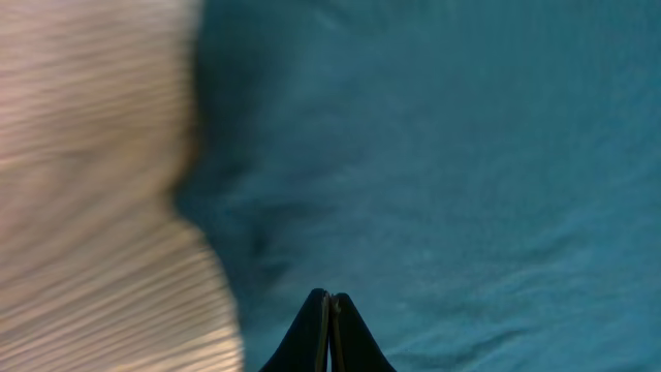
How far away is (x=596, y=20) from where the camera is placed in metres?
0.18

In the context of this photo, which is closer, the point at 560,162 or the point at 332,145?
the point at 332,145

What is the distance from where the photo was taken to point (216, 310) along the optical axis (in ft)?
0.63

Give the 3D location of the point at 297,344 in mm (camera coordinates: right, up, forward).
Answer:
(-6, -30, 63)

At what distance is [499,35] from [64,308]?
269 millimetres

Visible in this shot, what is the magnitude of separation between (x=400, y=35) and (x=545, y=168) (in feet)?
0.41

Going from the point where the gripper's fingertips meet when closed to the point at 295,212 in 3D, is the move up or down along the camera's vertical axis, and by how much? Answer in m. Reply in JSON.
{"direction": "up", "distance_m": 0.020}

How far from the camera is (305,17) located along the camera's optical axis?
15.3 centimetres

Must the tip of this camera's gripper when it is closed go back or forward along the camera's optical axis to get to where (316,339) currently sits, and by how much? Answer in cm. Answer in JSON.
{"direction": "back", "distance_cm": 2.9}

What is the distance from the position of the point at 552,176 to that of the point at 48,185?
0.909 ft

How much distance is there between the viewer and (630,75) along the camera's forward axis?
19.9 cm

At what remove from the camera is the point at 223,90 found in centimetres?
15.6

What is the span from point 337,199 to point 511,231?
122 mm

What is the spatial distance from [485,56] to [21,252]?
254 mm

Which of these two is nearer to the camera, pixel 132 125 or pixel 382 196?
pixel 132 125

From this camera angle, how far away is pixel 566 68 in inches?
7.43

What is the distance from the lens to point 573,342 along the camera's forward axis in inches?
10.61

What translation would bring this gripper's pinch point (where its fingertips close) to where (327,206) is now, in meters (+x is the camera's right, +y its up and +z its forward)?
(-0.001, 0.023, 0.091)

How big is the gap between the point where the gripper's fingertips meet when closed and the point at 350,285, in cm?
11.5

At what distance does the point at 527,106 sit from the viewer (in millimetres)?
191

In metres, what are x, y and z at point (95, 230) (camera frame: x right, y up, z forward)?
(-0.117, -0.022, 0.165)

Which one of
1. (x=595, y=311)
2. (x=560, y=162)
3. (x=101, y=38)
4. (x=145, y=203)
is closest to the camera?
(x=101, y=38)

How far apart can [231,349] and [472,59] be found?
0.22 meters

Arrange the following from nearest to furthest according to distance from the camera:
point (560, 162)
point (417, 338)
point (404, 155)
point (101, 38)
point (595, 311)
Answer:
1. point (101, 38)
2. point (404, 155)
3. point (560, 162)
4. point (417, 338)
5. point (595, 311)

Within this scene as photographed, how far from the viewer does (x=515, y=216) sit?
0.21 meters

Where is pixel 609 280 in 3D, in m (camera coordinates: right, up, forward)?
(0.213, -0.072, 0.254)

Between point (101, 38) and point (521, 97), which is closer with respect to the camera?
point (101, 38)
